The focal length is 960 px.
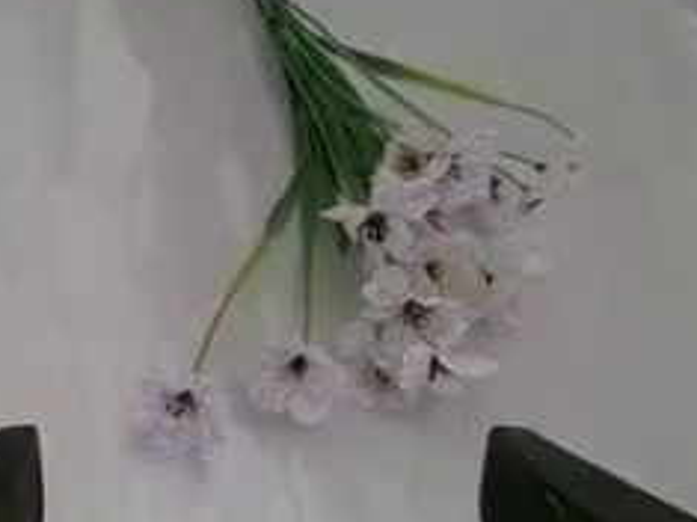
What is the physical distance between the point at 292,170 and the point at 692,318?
162 mm

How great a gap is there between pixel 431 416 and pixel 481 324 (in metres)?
0.047

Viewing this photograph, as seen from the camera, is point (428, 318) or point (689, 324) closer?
point (428, 318)

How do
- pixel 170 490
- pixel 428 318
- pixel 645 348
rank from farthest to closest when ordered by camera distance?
pixel 645 348 > pixel 428 318 > pixel 170 490

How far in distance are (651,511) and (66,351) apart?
0.837 ft

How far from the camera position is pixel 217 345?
0.328 metres

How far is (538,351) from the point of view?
0.361 m

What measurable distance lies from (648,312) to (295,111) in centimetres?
15.9

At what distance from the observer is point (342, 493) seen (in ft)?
0.996

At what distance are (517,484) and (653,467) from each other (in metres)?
0.256

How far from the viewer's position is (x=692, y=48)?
507 millimetres

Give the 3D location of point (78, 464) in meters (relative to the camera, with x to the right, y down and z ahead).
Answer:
(-0.084, 0.063, 0.287)

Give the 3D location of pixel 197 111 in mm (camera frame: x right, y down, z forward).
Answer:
(-64, -62, 400)

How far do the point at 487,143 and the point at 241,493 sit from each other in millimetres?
139

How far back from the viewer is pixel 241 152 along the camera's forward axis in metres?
0.391

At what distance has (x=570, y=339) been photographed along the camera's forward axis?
1.207ft

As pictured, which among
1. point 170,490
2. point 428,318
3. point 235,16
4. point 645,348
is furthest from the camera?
point 235,16

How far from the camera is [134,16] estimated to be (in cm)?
43.0

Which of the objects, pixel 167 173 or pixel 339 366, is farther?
pixel 167 173

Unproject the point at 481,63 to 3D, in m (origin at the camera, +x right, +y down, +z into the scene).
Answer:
(0.059, -0.090, 0.463)

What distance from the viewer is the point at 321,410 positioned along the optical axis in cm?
31.6

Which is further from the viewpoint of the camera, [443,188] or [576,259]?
[576,259]

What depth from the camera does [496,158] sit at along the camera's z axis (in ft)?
1.082
